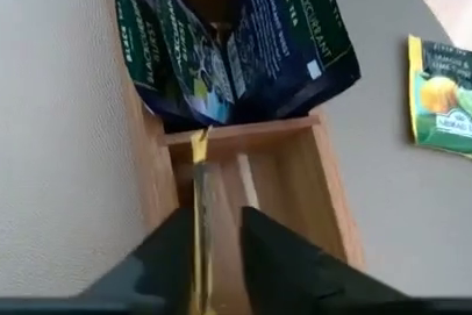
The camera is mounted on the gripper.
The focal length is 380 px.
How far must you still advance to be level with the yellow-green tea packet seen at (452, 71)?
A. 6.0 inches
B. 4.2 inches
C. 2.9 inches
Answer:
A
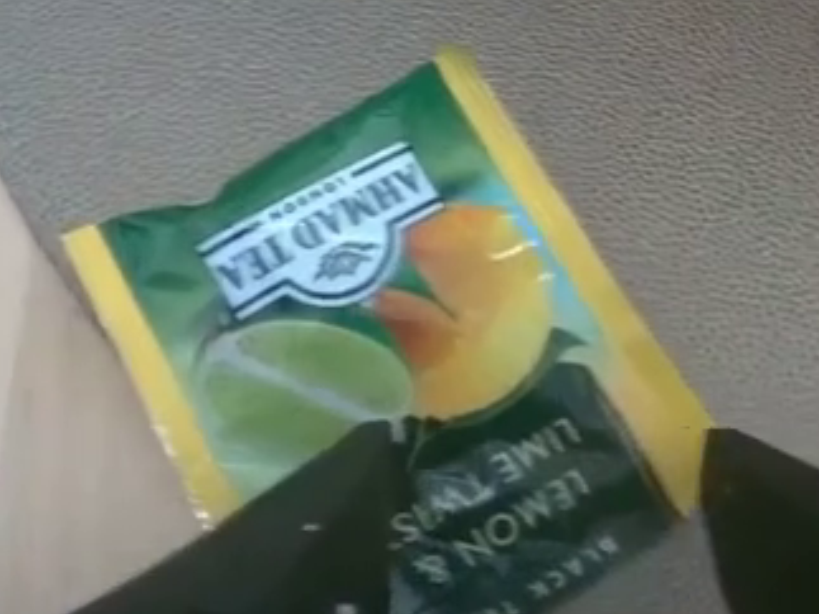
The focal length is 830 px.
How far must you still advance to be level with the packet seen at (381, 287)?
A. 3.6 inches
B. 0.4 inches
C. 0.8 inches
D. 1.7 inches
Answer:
B
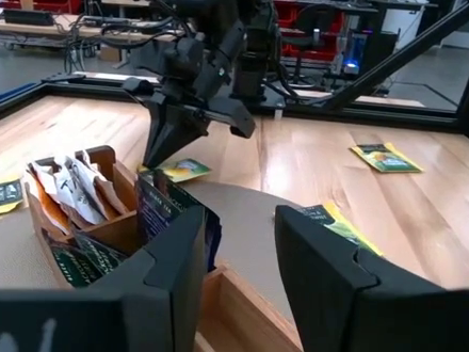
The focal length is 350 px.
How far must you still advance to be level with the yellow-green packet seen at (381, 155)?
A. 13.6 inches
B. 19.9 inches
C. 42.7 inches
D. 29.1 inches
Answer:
A
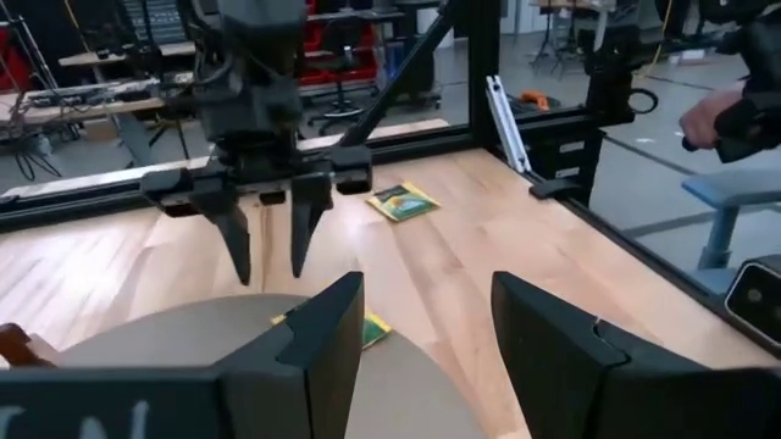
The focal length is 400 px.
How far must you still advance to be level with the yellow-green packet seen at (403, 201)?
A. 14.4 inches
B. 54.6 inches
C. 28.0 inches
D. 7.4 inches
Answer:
A
